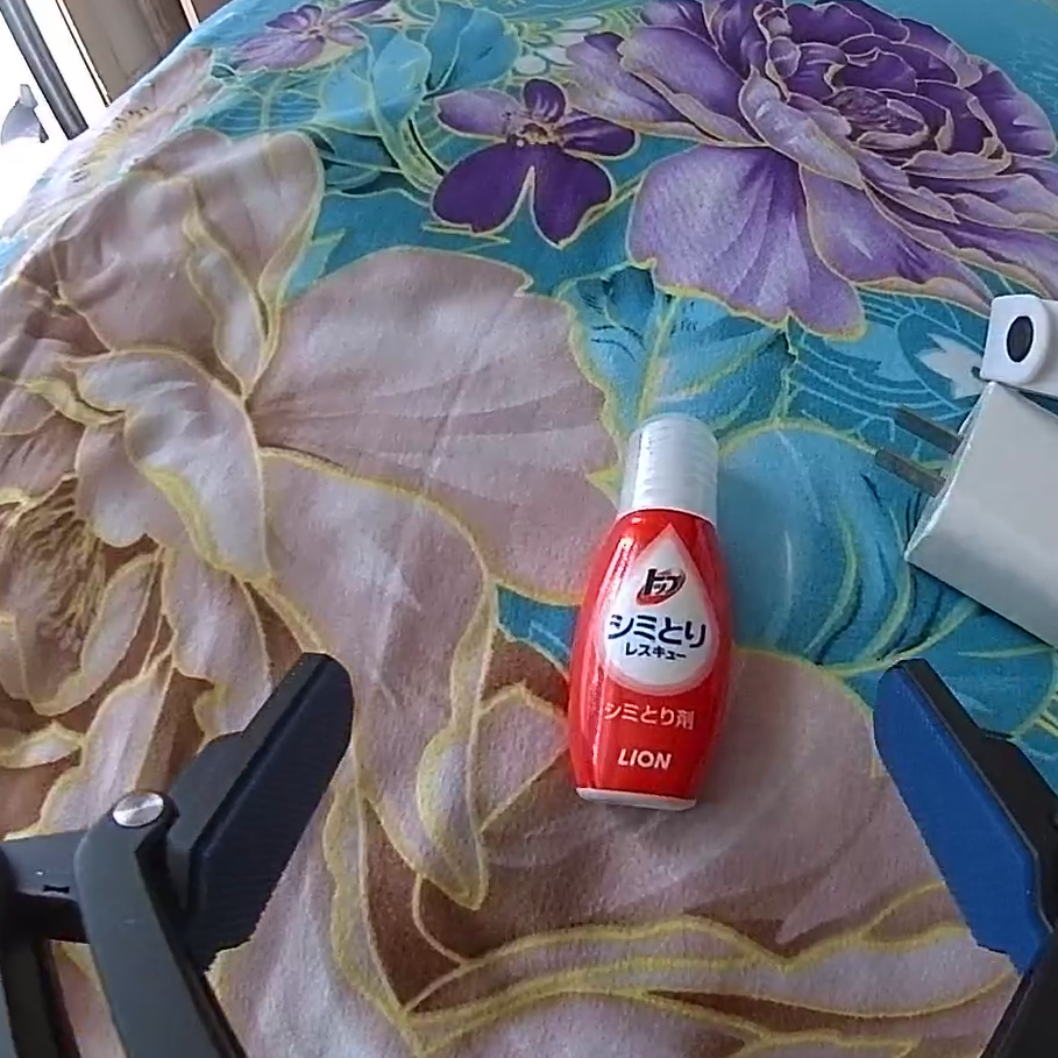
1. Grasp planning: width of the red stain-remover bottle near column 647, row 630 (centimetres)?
2.7 cm
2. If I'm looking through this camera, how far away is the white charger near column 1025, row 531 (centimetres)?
11.9 cm
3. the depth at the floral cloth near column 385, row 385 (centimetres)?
16.4 cm
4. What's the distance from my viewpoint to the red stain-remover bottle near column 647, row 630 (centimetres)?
11.9 cm
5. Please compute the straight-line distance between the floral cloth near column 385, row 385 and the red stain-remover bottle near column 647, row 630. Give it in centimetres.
8.8 cm
